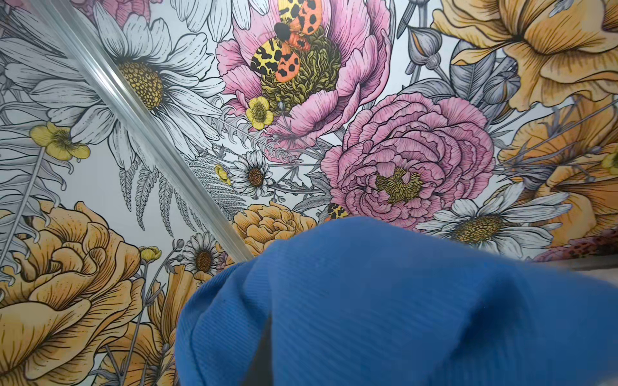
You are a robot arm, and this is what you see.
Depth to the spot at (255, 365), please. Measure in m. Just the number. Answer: 0.061
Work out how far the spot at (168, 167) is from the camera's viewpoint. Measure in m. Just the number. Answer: 0.513
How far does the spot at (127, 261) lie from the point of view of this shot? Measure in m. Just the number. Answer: 0.408
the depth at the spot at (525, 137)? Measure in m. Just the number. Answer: 0.397
